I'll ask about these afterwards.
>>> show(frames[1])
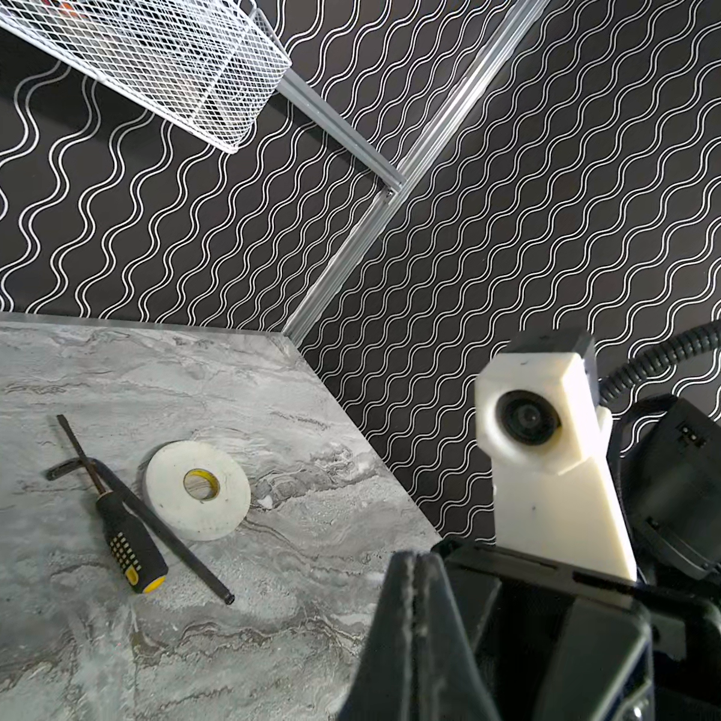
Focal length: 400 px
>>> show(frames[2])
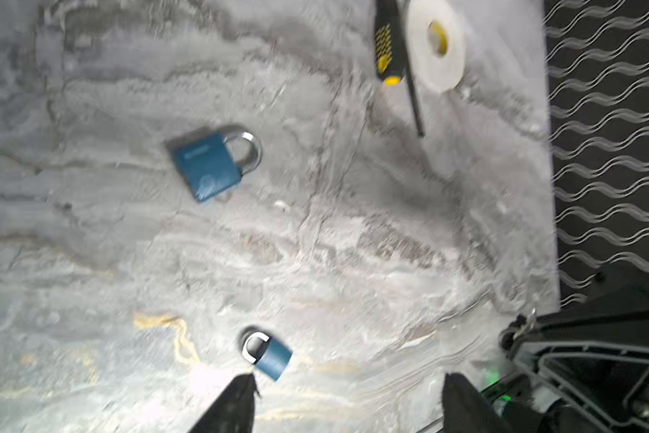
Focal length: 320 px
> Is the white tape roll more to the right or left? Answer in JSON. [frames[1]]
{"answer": "left"}
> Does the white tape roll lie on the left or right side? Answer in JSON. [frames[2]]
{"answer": "right"}
